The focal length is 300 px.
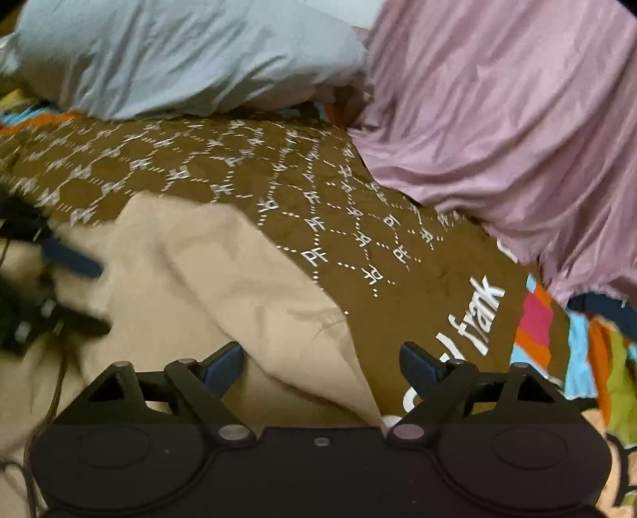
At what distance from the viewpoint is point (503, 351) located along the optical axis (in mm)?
374

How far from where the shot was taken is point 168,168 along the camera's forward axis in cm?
38.5

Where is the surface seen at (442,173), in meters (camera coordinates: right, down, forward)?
(0.274, -0.232, 0.614)

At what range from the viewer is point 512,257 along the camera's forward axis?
0.611 meters

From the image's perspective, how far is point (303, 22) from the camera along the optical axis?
558mm

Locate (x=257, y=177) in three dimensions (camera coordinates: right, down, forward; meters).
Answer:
(-0.102, -0.153, 0.446)

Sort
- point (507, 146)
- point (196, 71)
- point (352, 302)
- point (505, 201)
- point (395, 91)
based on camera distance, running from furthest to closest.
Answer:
point (395, 91) → point (505, 201) → point (507, 146) → point (196, 71) → point (352, 302)

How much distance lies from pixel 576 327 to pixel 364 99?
101.5cm

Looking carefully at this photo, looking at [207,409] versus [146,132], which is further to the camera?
[146,132]

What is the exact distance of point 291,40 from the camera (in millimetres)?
534

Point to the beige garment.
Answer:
[199,271]

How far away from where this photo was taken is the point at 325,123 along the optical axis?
2.730 feet

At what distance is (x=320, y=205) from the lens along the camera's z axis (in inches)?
17.99

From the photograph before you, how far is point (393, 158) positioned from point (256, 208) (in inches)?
15.90

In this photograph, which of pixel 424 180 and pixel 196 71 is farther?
pixel 424 180

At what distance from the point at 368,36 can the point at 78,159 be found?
1.036 m

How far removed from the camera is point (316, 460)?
4.8cm

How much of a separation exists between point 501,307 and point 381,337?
284 millimetres
